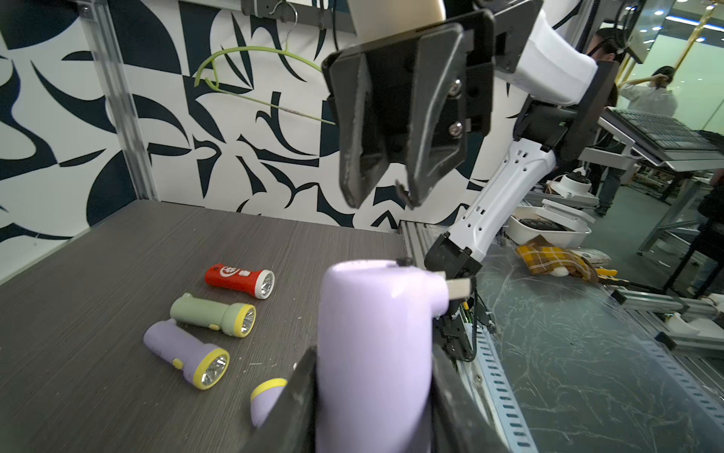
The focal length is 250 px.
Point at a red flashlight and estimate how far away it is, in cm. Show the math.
Location: (227, 277)
Edge pixels: (206, 273), (273, 286)
Span in pixels = √((273 − 206)² + (286 − 273)²) = 68 px
True span ≈ 12.2 cm
Depth = focal length × true span ÷ span in pixels = 250 × 12.2 ÷ 68 = 44.9 cm
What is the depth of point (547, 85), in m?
0.319
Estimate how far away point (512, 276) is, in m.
0.634
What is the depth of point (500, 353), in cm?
45.1
